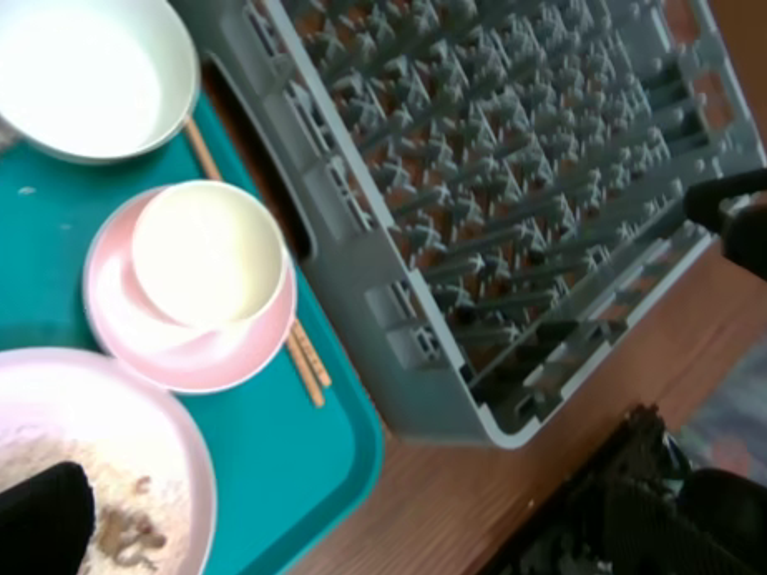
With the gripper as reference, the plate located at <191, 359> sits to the left.
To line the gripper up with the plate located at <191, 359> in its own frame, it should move 93 millimetres left and 97 millimetres down.
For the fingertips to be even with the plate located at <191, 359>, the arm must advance 197 millimetres.
